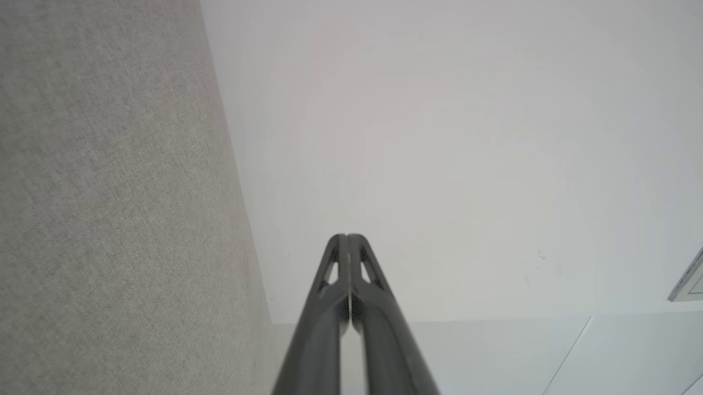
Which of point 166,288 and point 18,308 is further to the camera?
point 166,288

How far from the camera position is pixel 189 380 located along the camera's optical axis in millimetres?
262

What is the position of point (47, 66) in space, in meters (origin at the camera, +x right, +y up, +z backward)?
(-0.150, 0.065, -0.144)

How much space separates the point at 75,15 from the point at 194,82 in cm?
13.4

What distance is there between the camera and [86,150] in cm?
16.7

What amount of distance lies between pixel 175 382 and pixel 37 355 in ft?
0.420

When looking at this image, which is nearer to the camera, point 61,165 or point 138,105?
point 61,165

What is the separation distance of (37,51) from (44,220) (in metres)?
0.081

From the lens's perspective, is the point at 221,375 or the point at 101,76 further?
the point at 221,375

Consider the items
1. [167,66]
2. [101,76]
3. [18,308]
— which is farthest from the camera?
[167,66]

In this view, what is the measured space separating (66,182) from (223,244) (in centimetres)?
19.7

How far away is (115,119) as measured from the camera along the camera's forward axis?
0.188 metres

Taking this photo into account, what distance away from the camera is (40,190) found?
5.55 inches

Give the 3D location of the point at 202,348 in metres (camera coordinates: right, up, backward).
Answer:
(-0.138, -0.141, -0.286)

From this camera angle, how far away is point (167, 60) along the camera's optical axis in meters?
0.249

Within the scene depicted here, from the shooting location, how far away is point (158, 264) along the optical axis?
0.224 m

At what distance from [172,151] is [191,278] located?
0.110m

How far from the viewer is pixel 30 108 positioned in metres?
0.136

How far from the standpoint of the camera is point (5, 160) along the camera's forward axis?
126mm

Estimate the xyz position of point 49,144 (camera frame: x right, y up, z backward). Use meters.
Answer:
(-0.148, 0.026, -0.145)

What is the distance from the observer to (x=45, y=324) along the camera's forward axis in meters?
0.142

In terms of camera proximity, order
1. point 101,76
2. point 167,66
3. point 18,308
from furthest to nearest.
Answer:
point 167,66 > point 101,76 > point 18,308

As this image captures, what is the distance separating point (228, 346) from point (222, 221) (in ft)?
0.457
